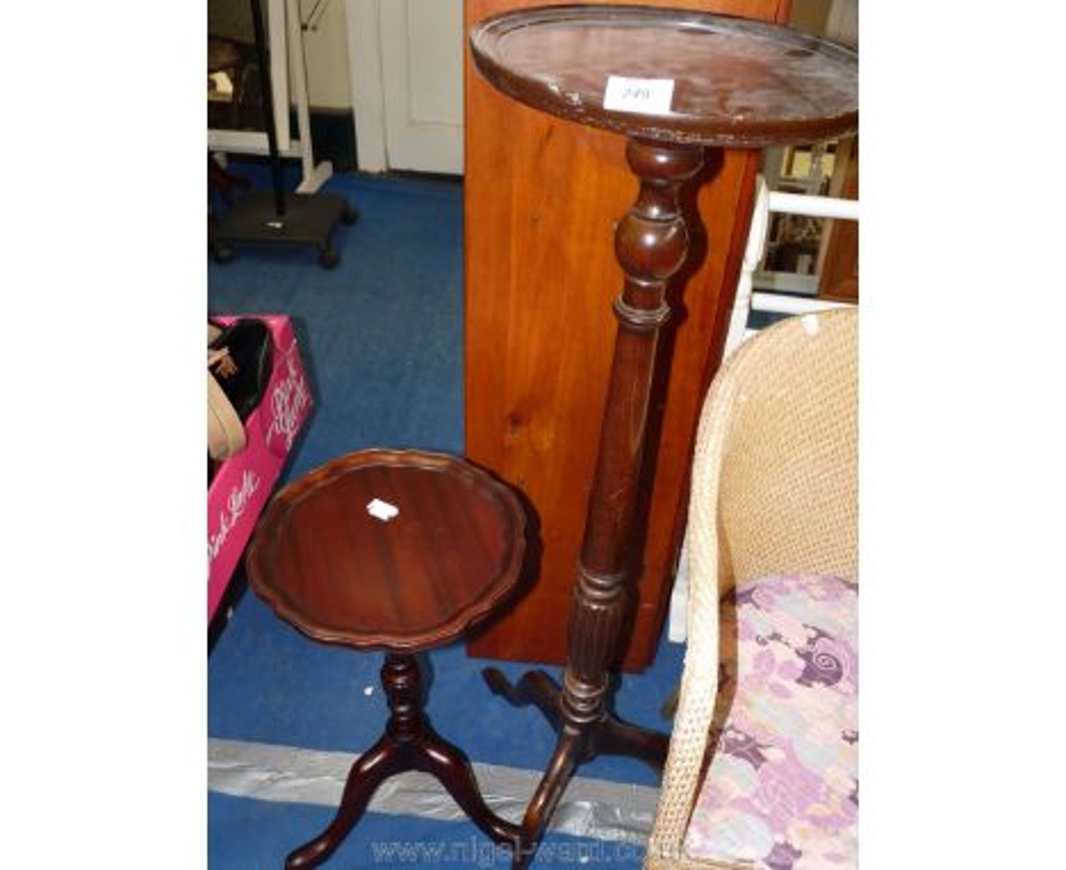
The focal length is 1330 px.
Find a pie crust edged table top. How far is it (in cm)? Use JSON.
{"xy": [388, 554], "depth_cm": 152.5}
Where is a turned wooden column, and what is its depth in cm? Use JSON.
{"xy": [627, 417], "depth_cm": 141.6}
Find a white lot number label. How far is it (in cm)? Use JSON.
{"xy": [638, 94], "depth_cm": 112.6}
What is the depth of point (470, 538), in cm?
155.1
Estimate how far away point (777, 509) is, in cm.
160.1
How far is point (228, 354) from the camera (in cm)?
209.1
